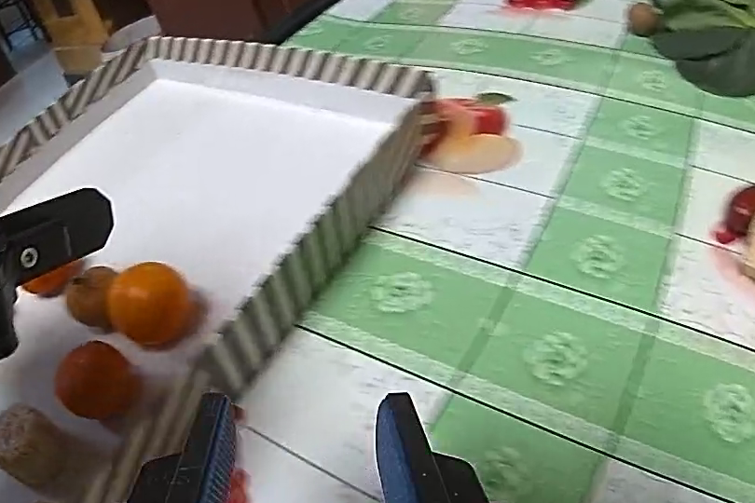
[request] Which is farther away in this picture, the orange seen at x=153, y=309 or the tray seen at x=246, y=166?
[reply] The tray.
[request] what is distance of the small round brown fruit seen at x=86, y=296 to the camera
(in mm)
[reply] 235 mm.
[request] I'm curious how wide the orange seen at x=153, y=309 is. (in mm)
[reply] 35 mm.
